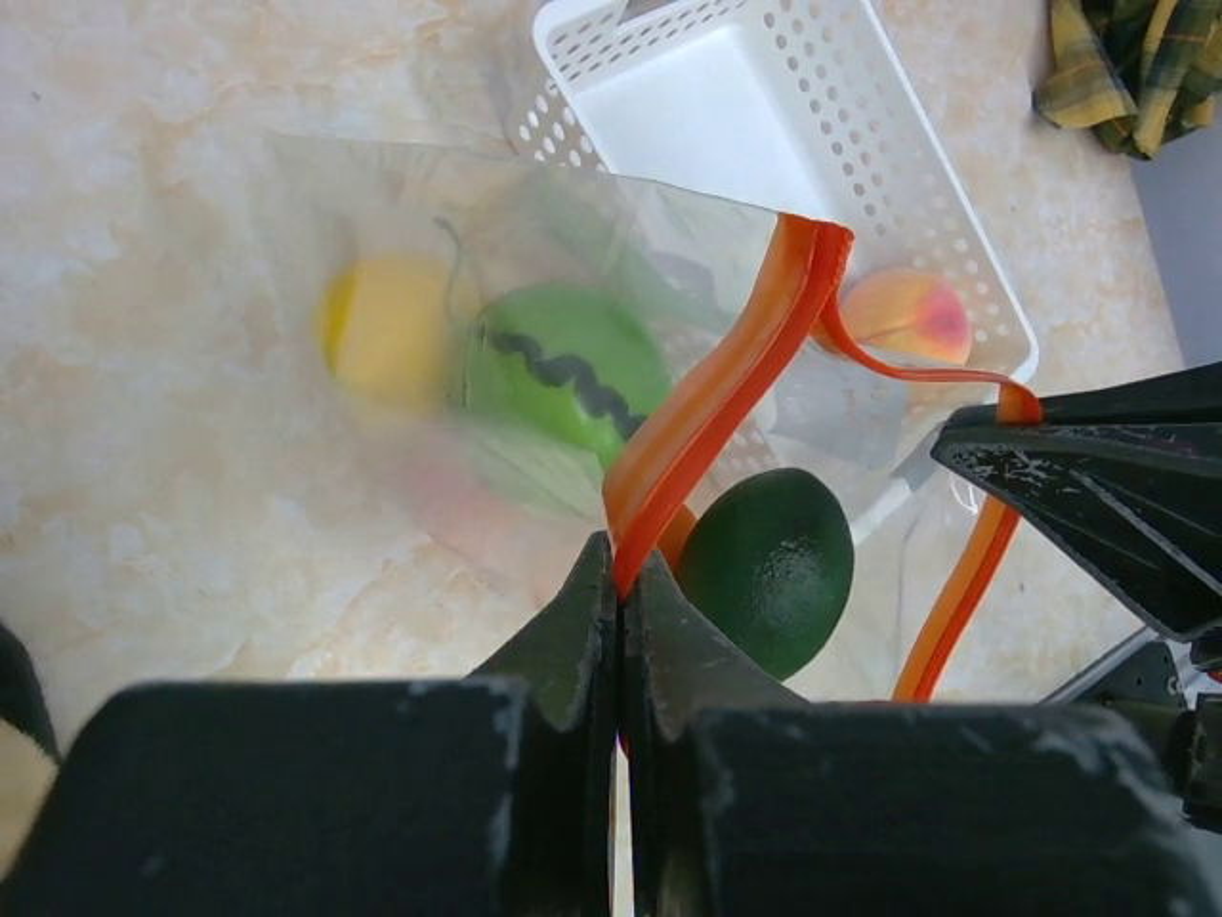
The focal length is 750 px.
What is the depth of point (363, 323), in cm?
36.9
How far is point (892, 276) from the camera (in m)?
0.457
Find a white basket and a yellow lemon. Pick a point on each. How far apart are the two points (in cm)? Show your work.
White basket: at (770, 104), depth ≈ 48.5 cm
Yellow lemon: at (392, 316), depth ≈ 37.8 cm
Offset across the image ≈ 26.7 cm
Depth offset = 48.5 − 37.8 = 10.7 cm
Distance = √(offset across the image² + depth offset²) = √(26.7² + 10.7²) = 28.8 cm
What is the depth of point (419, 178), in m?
0.388
